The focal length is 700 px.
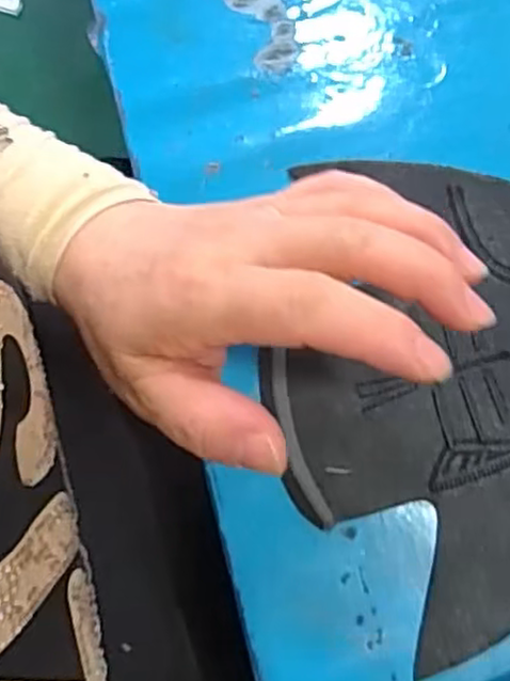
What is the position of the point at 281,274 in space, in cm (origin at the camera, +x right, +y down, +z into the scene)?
(0.9, -2.1, 21.2)

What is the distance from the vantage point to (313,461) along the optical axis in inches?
11.99

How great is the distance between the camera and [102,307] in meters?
0.247

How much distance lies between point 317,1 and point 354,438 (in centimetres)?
22.2

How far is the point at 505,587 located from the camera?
0.292m

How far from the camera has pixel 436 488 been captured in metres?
0.301

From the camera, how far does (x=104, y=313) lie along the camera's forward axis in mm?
246

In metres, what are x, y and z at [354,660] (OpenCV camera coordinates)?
(0.042, 0.120, 0.297)

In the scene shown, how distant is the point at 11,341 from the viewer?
0.738ft

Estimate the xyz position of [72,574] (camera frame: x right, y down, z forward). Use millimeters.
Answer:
(-47, 61, 218)

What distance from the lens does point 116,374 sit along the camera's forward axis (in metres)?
0.245

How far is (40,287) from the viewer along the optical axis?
0.273m

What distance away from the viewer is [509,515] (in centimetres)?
29.7
